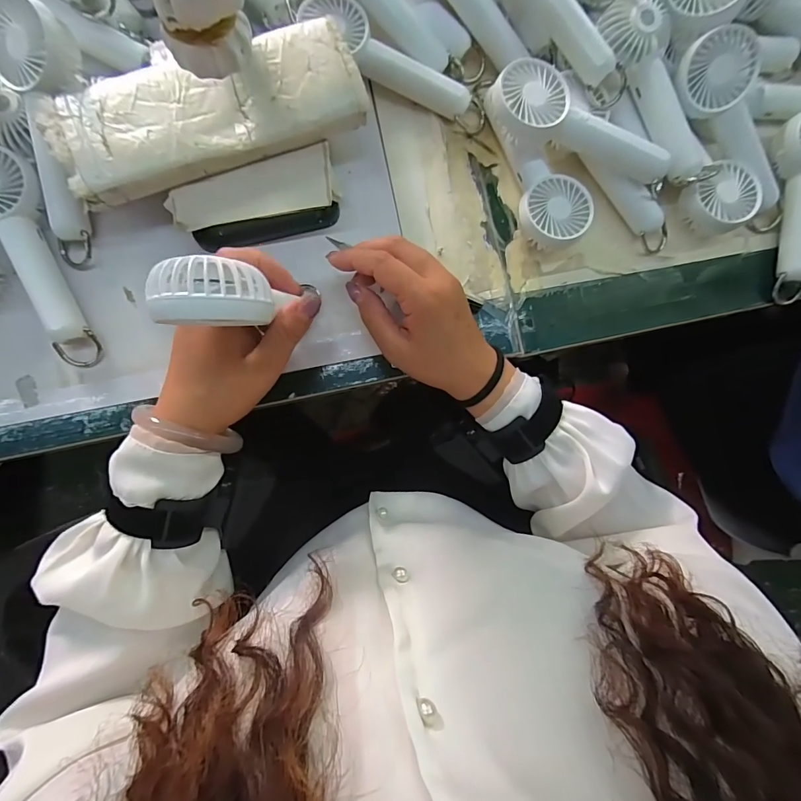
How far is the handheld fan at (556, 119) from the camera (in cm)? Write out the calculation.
Edge pixels: (501, 72), (649, 183)
Physical size ≈ 14.6 cm
Apparent size = √((649 − 501)² + (183 − 72)²) = 185 px
Focal length ≈ 400 px
Depth = focal length × physical size ÷ apparent size = 400 × 14.6 ÷ 185 = 31.6 cm
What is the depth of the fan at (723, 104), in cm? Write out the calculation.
Edge pixels: (735, 23), (761, 210)
Physical size ≈ 15.7 cm
Apparent size = √((761 − 735)² + (210 − 23)²) = 189 px
Depth = focal length × physical size ÷ apparent size = 400 × 15.7 ÷ 189 = 33.2 cm
